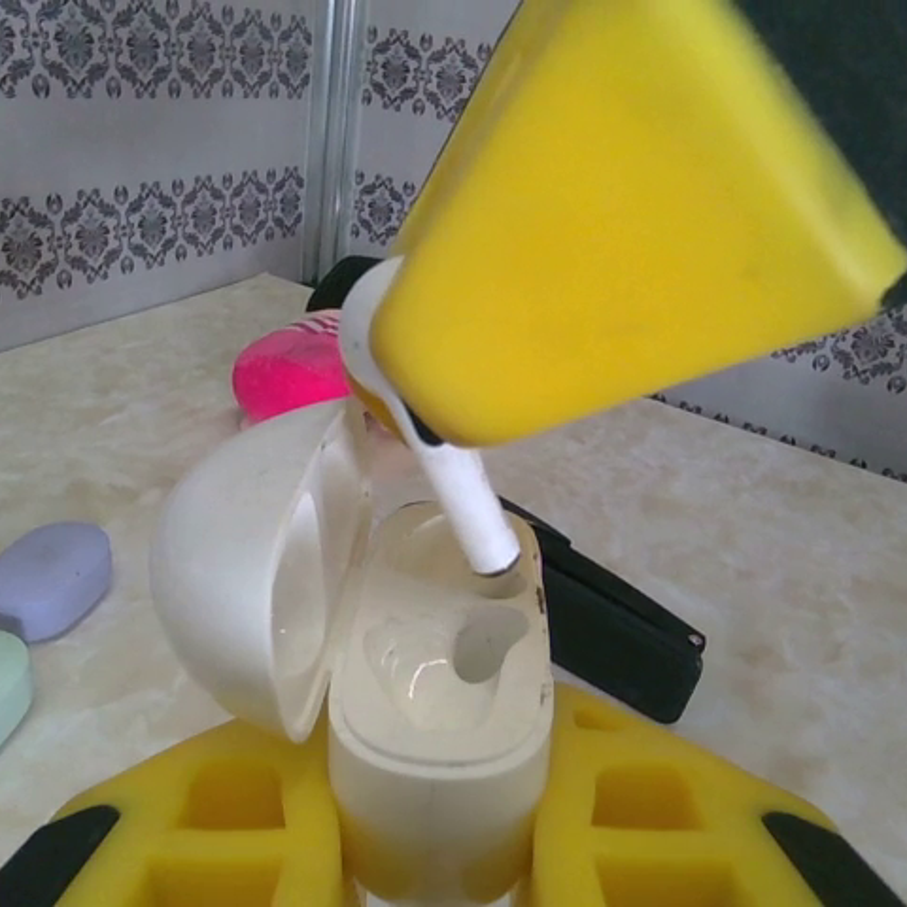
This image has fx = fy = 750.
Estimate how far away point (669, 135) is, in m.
0.051
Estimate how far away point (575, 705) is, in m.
0.079
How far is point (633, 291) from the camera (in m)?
0.056
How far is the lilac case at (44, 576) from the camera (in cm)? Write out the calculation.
Physical span ~ 4.4 cm
Endpoints: (15, 540), (79, 618)
Span in pixels = sqrt((79 - 15)**2 + (618 - 540)**2) = 101 px
Depth = focal length * physical span / span in pixels = 750 * 4.4 / 101 = 32.7 cm
